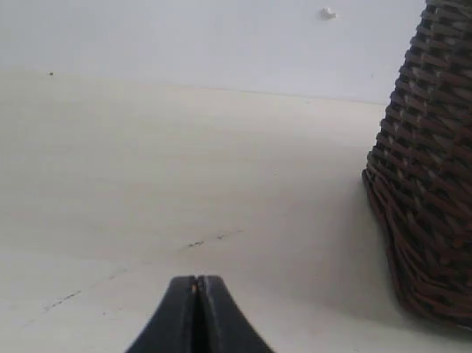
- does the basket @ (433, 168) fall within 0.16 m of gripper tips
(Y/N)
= N
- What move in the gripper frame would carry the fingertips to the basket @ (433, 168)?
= 0.184 m to the right; 0.030 m down; 0.224 m forward
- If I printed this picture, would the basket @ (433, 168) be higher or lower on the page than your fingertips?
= higher
